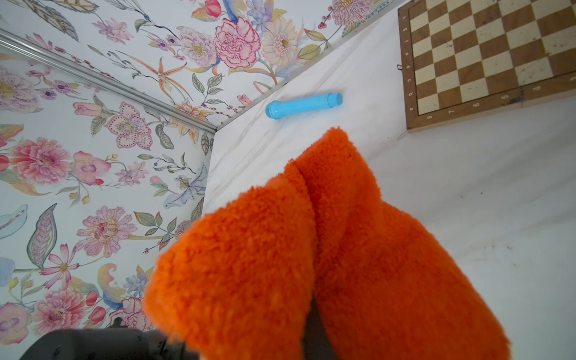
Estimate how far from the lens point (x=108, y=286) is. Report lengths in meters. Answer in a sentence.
Looking through the camera, point (x=108, y=286) is about 0.655 meters away.
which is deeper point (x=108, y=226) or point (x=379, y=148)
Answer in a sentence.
Given point (x=108, y=226) and point (x=379, y=148), the farther one from the lens is point (x=108, y=226).
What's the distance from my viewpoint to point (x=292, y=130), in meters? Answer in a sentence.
In this image, the depth of point (x=292, y=130) is roughly 0.538 meters.
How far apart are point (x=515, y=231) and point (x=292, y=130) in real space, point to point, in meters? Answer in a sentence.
Point (x=292, y=130) lies at a distance from point (x=515, y=231) of about 0.424 meters.
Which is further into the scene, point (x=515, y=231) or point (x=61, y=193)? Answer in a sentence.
As for point (x=515, y=231) and point (x=61, y=193), the farther away is point (x=61, y=193).
